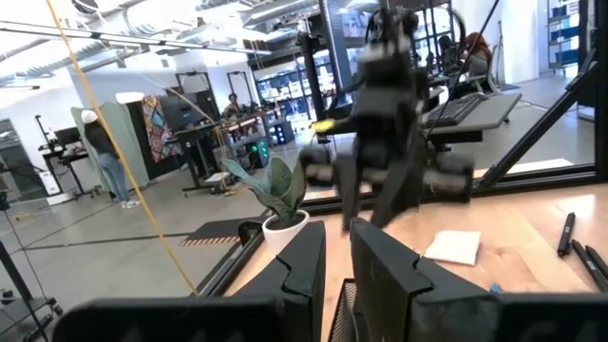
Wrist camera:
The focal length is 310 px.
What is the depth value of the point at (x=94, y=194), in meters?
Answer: Its depth is about 5.64m.
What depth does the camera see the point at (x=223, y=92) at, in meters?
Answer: It's roughly 5.37m from the lens.
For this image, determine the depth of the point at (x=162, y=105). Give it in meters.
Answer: Close to 4.41m.
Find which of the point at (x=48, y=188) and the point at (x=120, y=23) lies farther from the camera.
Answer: The point at (x=48, y=188), by depth.
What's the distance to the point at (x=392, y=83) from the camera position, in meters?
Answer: Its depth is about 0.33m.
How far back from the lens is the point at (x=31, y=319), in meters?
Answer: It's 2.16m away.
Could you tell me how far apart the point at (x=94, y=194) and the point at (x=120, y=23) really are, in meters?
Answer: Somewhere around 3.06m.
